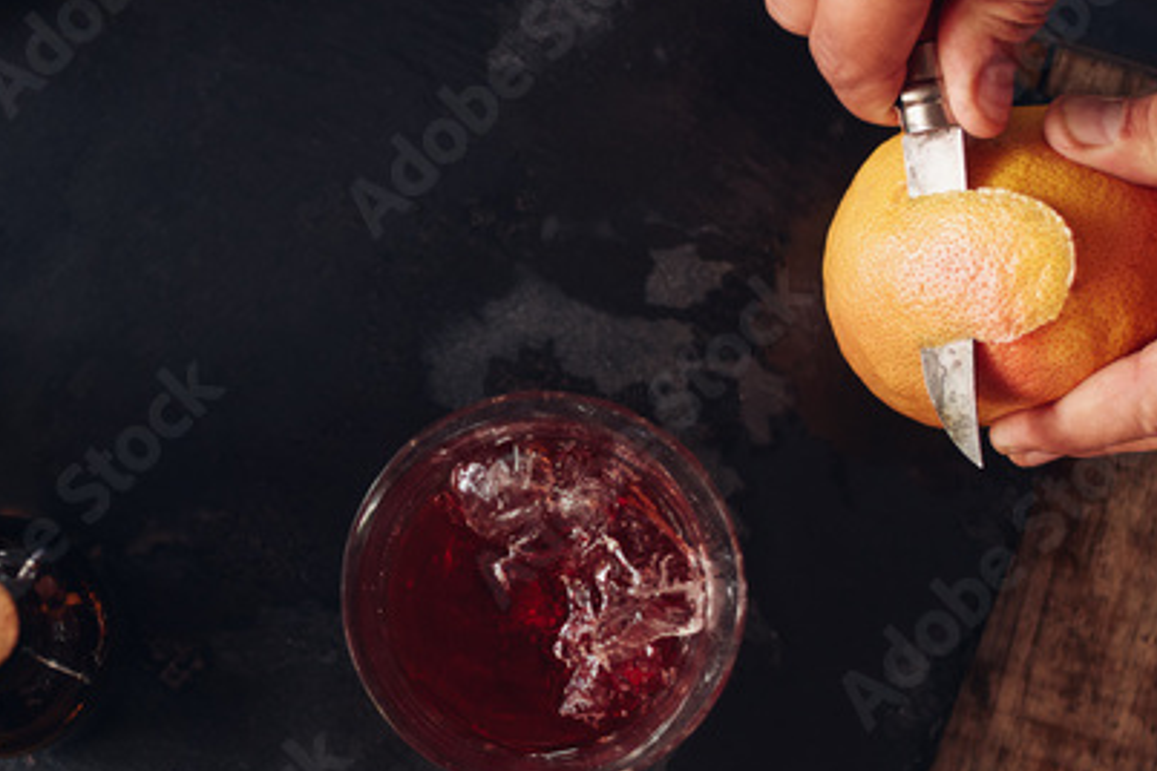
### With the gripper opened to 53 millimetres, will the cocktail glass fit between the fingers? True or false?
False

